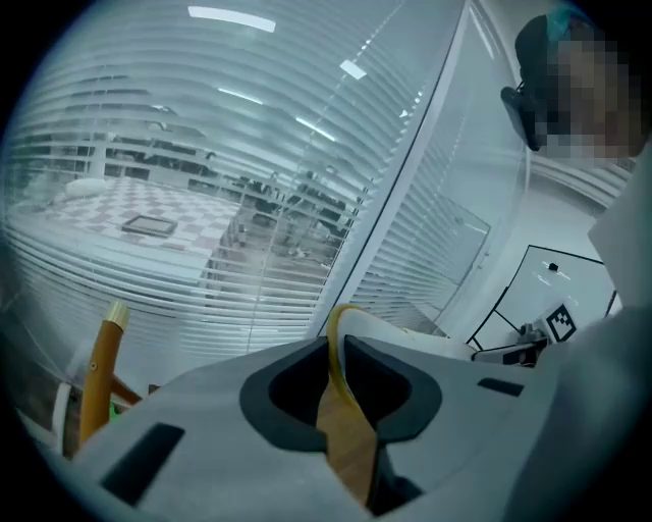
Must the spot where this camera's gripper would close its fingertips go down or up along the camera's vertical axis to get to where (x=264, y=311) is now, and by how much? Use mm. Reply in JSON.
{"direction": "down", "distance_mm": 53}

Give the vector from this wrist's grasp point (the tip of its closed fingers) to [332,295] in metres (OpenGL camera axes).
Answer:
(0.004, -0.023, -0.239)

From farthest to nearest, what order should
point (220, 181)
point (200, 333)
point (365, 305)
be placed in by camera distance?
point (365, 305), point (200, 333), point (220, 181)

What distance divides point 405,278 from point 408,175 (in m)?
0.324

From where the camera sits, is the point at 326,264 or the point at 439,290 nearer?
the point at 326,264

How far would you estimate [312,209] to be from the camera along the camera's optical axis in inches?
9.71

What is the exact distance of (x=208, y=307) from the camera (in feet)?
0.827

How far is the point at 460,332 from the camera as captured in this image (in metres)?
1.637

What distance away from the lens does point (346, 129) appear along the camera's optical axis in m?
0.200

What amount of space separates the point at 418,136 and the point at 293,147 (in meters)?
0.248

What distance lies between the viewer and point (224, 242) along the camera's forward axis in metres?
0.213

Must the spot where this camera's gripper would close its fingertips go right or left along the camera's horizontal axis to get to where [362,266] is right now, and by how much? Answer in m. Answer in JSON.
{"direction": "right", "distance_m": 0.068}

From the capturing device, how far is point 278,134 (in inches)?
6.70

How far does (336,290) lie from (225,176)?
0.297m

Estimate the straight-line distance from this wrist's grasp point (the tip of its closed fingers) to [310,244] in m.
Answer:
0.193

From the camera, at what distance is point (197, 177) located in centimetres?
15.4

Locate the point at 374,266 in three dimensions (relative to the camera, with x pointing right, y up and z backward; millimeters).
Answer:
(116, -11, -369)

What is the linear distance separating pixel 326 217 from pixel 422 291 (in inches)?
21.73

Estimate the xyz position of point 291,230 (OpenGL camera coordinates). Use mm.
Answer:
(-60, 53, -251)

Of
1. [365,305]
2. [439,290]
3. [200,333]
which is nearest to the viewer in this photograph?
[200,333]

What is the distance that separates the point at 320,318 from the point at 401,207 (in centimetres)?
32.9

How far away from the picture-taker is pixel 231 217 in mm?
201

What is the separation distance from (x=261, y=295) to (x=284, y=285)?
0.050 m

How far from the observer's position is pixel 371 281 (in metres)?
0.394

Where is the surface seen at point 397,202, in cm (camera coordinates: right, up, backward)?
(14.0, 11.9, -27.8)

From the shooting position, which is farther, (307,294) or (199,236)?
(307,294)

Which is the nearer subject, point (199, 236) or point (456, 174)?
point (199, 236)
